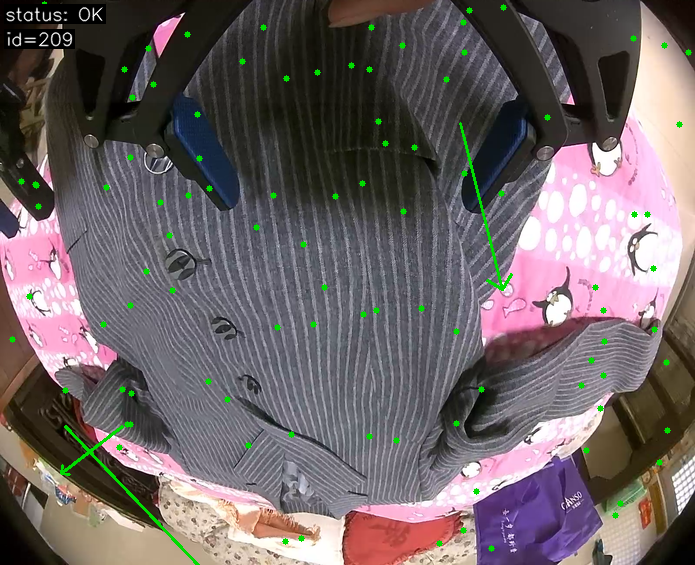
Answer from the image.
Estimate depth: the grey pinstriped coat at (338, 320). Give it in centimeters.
17.7 centimetres.
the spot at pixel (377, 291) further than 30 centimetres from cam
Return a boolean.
False
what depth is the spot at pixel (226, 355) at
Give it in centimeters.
20.3 centimetres.
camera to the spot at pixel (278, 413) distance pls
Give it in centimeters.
23.3 centimetres.
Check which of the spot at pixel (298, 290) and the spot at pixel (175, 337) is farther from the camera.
The spot at pixel (175, 337).
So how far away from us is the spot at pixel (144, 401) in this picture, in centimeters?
25.0 centimetres.
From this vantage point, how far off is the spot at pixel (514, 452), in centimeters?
27.9 centimetres.
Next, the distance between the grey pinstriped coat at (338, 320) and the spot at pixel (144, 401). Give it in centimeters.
30.5 centimetres.
